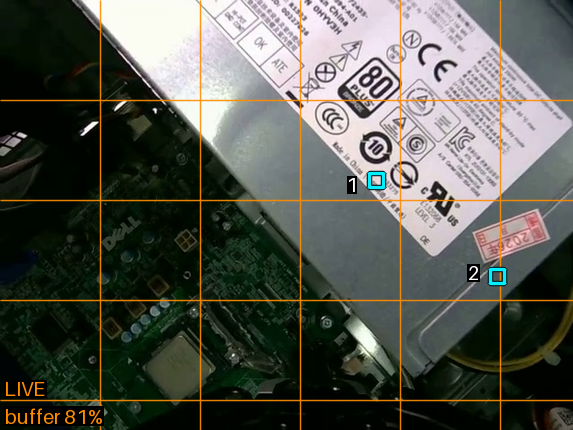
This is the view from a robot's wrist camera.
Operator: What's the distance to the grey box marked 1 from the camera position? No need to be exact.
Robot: Maybe 7cm.
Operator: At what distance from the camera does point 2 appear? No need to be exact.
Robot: It's roughly 7cm from the lens.
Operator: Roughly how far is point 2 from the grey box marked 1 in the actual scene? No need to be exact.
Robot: That's roughly 3cm.
